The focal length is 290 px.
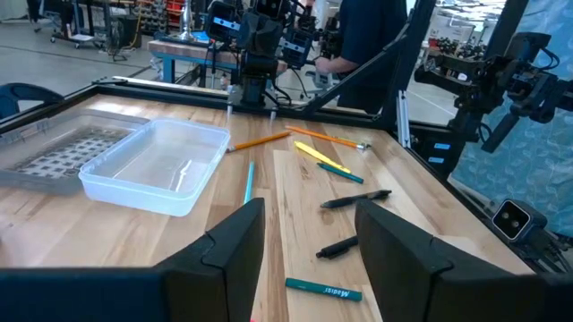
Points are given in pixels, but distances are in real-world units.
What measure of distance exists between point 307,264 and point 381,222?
0.790 ft

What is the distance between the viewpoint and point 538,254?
0.380 meters

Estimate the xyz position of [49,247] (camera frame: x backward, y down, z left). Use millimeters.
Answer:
(-274, 80, 228)

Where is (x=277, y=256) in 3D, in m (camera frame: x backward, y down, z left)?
(-0.311, 0.100, 0.012)

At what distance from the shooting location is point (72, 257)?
0.268 metres

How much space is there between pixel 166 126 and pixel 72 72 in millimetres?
3723

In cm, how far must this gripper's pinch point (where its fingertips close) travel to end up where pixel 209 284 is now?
6.4

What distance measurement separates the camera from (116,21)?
4.340 m

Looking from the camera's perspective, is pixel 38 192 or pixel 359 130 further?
pixel 359 130

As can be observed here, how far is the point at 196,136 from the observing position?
1.733 ft

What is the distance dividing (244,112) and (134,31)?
486.1 centimetres

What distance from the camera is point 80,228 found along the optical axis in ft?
0.988

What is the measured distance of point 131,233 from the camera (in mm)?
306

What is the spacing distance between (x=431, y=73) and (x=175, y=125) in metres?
0.812

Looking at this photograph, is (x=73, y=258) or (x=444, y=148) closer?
(x=73, y=258)

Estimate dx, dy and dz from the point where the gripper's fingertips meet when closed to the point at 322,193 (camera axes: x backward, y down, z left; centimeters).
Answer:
(-33.7, 2.7, -4.3)

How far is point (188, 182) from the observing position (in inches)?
16.18

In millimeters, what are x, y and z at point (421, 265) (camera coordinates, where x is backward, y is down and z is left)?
(-64, 23, -30)

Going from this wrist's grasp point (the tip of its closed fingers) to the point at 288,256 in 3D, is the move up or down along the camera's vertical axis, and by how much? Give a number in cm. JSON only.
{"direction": "down", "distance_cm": 8.2}

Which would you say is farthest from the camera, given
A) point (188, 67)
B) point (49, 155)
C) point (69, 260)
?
point (188, 67)

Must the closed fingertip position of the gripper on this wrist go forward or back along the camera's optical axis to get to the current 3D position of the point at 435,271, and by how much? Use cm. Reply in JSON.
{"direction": "back", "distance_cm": 5.0}

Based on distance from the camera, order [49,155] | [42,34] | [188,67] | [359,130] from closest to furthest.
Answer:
[49,155], [359,130], [188,67], [42,34]

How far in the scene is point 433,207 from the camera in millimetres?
454

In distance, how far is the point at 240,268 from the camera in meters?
0.070

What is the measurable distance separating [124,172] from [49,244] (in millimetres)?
139

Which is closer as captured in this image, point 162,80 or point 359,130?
point 359,130

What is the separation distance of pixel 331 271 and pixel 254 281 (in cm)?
23.6
